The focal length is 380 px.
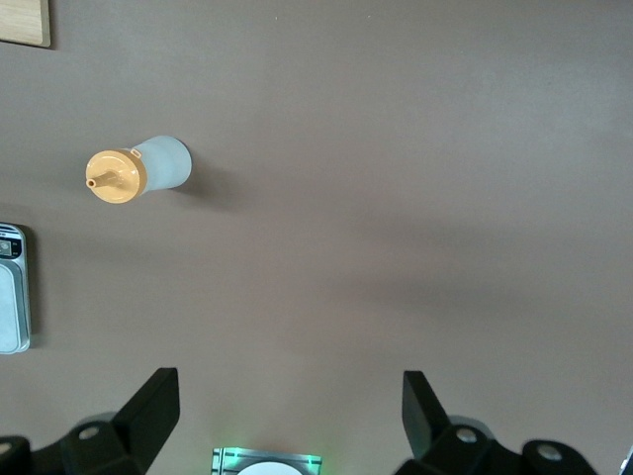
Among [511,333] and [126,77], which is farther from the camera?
[511,333]

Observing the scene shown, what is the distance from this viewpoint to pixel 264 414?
2.158ft

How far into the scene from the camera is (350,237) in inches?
22.50

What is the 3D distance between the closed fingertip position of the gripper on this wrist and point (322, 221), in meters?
0.408

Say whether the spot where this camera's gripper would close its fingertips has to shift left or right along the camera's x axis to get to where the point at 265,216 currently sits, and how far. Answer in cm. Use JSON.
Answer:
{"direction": "left", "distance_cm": 6.7}

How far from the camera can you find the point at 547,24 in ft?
1.634

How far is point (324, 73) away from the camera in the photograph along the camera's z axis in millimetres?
505

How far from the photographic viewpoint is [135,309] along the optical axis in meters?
0.592

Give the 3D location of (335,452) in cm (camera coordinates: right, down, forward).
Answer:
(3.0, 38.7, 68.9)

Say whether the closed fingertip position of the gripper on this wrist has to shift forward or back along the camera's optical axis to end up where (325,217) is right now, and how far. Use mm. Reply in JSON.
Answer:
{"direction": "forward", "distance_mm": 397}

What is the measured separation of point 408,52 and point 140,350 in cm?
59.8

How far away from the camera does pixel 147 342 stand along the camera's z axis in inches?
24.00

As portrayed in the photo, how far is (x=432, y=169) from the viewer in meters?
0.547

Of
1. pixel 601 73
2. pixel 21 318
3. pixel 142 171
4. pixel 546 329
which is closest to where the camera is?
pixel 142 171

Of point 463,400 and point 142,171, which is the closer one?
point 142,171

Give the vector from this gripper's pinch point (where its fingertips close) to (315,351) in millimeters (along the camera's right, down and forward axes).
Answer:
(4, 124, 462)

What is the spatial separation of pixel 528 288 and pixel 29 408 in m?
0.846

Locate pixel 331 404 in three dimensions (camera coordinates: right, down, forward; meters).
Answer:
(0.022, 0.284, 0.657)

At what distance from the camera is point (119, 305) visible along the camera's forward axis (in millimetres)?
589

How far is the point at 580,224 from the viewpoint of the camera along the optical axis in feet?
1.900

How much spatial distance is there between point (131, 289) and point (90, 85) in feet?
0.955

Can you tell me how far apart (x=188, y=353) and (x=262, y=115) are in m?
0.392

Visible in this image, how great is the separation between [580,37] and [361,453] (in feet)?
2.415

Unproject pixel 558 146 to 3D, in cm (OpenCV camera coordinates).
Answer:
(34.3, -13.2, 54.4)

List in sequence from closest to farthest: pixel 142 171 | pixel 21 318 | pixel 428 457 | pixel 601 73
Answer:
pixel 428 457 → pixel 142 171 → pixel 601 73 → pixel 21 318

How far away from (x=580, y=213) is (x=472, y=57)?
11.28 inches

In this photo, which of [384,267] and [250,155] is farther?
[384,267]
